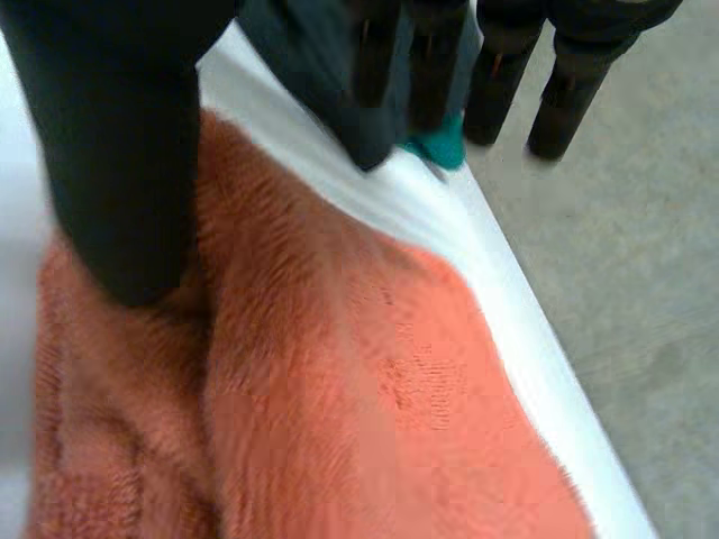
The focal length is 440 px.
Between pixel (311, 148) and pixel (531, 231), the one more in the foreground is pixel (311, 148).
The camera is separated from pixel (713, 216) by 548 millimetres.
In this photo, of pixel (510, 66) and pixel (619, 270), the more distant one is pixel (619, 270).
